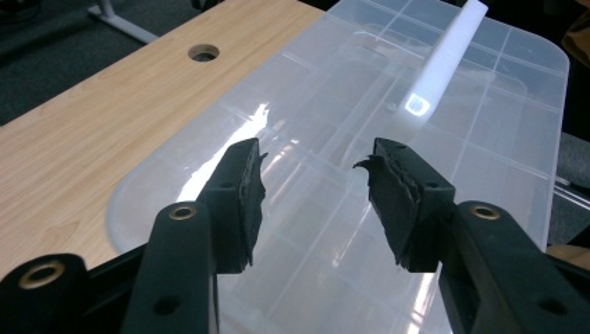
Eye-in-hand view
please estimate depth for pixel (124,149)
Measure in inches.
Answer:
14.4 in
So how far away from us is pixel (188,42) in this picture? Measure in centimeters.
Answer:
50.1 cm
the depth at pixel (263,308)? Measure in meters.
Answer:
0.277 m
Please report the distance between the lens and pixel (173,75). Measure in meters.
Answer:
0.449 m
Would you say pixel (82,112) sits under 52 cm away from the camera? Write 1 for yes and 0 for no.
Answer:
1
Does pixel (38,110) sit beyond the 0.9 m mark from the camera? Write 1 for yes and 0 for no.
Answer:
0
